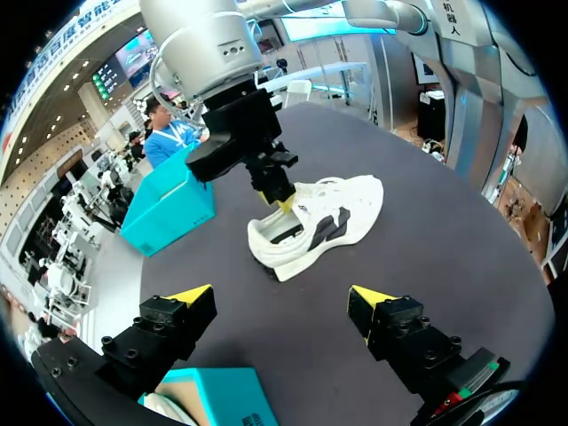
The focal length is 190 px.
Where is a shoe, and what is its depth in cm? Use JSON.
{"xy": [335, 210], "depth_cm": 29.9}
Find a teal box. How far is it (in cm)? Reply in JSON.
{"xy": [172, 203], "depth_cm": 44.1}
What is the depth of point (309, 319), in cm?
27.6
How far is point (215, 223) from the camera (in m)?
0.506
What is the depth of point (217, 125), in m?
0.176
